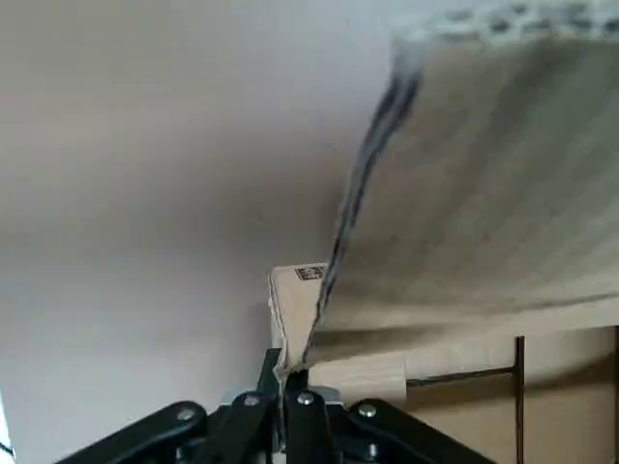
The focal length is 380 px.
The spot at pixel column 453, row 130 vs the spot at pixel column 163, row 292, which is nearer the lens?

the spot at pixel column 453, row 130

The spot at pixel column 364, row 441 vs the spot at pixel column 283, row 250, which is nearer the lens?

the spot at pixel column 364, row 441

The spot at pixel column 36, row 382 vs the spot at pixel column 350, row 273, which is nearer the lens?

the spot at pixel column 350, row 273

